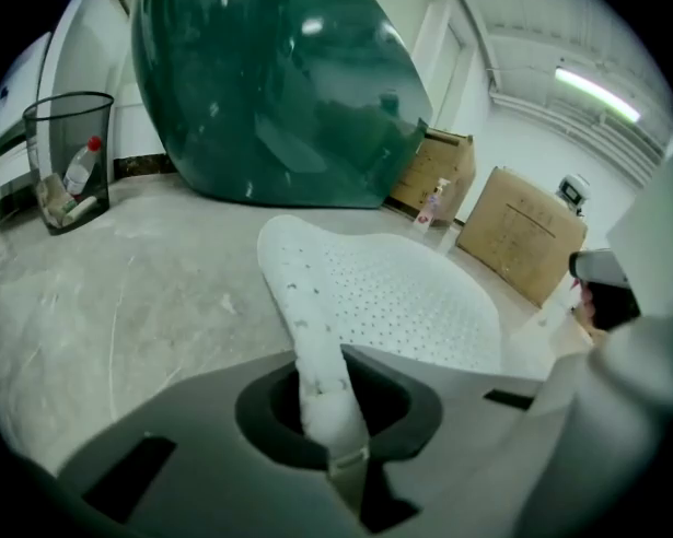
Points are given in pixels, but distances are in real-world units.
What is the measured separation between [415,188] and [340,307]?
0.92 metres

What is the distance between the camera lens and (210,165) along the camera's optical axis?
0.867ft

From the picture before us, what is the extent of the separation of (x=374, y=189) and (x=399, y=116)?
285 millimetres

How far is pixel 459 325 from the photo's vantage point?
0.20m

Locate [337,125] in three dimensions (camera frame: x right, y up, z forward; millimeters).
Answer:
(2, 339, 313)

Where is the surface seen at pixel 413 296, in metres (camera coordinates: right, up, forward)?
(0.114, -0.042, 0.231)

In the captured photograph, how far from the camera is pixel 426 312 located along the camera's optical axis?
21.1 centimetres

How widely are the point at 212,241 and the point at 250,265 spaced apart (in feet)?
0.30

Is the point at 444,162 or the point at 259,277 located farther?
the point at 444,162

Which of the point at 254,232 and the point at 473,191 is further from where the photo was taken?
the point at 473,191

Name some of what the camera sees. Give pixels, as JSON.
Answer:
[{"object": "wire wastebasket", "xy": [65, 161]}, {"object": "dark green bathtub", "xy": [273, 95]}]

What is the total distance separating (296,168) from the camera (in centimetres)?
34.6

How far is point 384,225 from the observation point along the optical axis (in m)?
0.56

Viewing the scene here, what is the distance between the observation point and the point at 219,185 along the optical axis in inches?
12.04

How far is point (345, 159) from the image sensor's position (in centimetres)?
40.6

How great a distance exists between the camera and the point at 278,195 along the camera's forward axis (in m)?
0.38

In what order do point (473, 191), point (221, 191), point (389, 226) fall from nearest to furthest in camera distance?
point (221, 191)
point (389, 226)
point (473, 191)

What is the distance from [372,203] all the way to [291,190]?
408 millimetres
